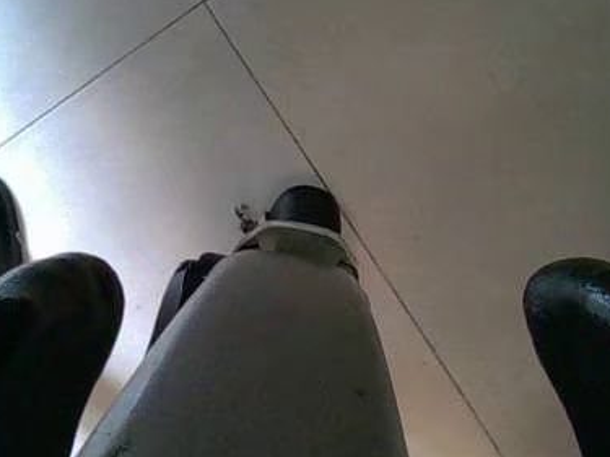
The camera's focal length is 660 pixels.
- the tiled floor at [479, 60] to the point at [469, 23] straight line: 3.3 cm.
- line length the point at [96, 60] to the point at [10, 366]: 56.7 cm.
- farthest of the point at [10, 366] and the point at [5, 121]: The point at [5, 121].
